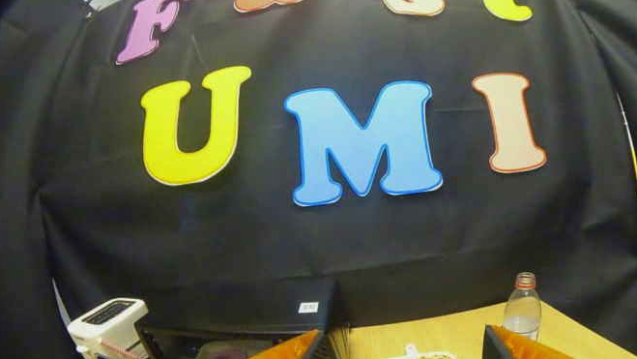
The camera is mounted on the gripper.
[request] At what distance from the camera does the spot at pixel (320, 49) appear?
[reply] 27.1 inches.
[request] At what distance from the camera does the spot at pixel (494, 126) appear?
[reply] 25.1 inches.
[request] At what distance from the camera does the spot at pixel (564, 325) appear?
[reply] 16.8 inches.
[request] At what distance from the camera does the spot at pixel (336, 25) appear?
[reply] 27.3 inches.
